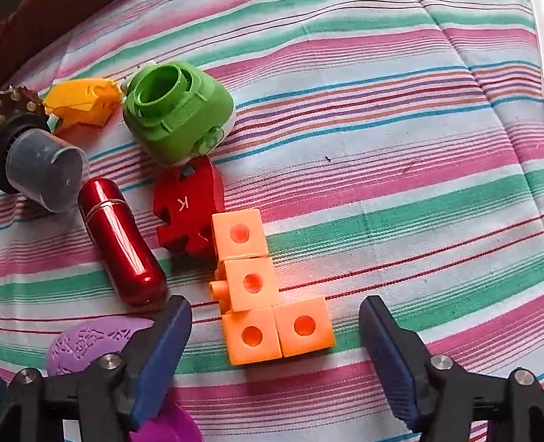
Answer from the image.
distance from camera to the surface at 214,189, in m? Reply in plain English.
Roughly 0.138 metres from the viewpoint.
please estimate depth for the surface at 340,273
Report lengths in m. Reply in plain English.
That's 0.128 metres.
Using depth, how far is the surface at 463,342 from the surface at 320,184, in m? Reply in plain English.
Roughly 0.099 metres.
